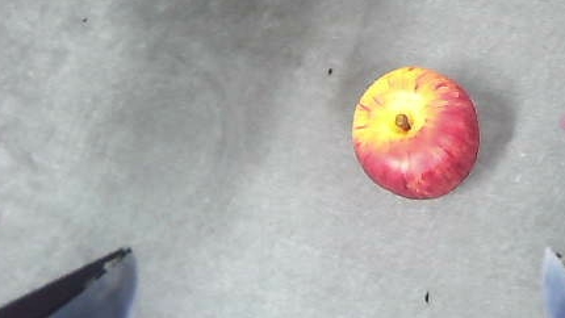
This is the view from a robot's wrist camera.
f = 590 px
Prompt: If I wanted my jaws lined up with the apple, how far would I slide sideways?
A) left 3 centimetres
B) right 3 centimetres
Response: B

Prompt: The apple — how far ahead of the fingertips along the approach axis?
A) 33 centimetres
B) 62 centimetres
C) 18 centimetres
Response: C

